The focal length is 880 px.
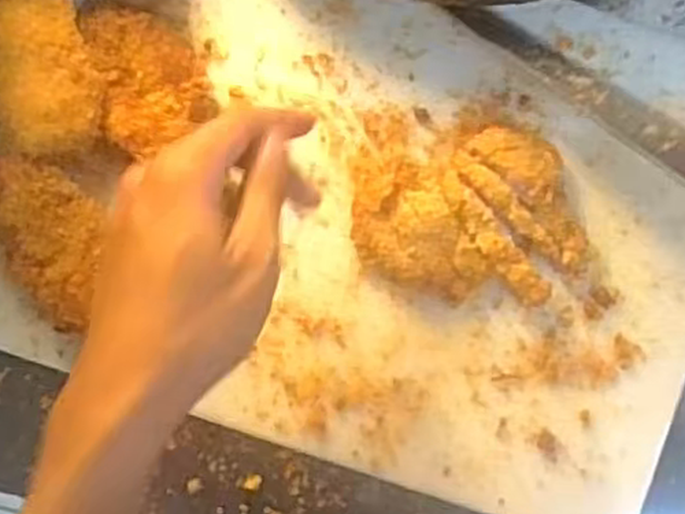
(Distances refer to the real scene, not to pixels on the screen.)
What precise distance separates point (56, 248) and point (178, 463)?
5.78 inches

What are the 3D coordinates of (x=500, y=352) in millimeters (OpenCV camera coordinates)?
(93, 56, 521)

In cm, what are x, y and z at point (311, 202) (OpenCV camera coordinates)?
(-1.4, -2.6, 41.2)

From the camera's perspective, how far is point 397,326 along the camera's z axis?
523 mm

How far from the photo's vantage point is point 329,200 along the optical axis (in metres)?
0.524

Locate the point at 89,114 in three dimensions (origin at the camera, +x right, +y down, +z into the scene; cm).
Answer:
(-13.9, -7.9, 48.6)

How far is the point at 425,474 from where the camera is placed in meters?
0.526

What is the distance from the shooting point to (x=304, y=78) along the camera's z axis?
0.517 metres

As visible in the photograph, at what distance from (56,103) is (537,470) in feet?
1.129

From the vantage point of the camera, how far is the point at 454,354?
1.713ft

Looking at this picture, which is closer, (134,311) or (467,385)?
(134,311)

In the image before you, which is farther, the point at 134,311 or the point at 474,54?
the point at 474,54

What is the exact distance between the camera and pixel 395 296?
522 mm

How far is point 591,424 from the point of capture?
1.702ft

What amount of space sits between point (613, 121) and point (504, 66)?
0.272 ft

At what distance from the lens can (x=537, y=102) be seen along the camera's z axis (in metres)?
0.515

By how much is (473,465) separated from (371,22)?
10.48 inches

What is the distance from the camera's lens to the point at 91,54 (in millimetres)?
482

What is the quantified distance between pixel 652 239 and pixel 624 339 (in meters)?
0.061

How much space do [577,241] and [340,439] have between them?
7.07 inches

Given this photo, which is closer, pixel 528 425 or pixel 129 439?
pixel 129 439
